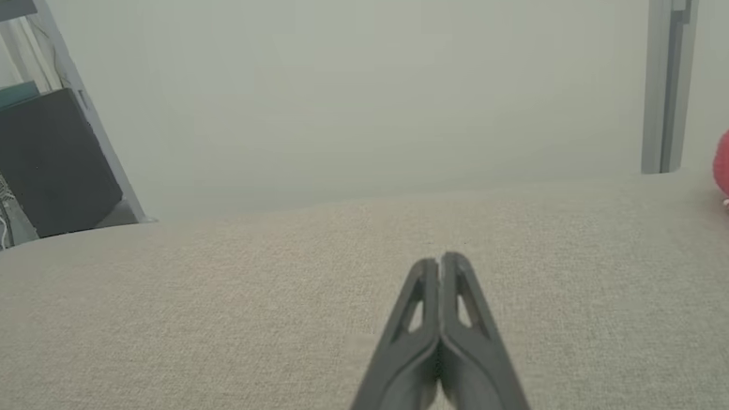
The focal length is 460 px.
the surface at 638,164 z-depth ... 0.702 meters
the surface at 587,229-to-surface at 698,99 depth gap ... 0.304 meters
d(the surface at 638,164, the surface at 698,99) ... 0.128 meters
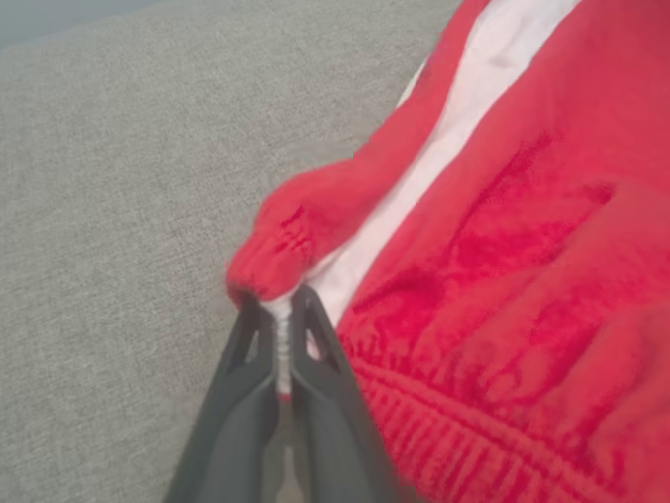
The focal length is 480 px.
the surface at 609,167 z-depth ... 0.165 meters
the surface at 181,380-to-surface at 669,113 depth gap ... 0.056 meters
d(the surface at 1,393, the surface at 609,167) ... 0.198 meters
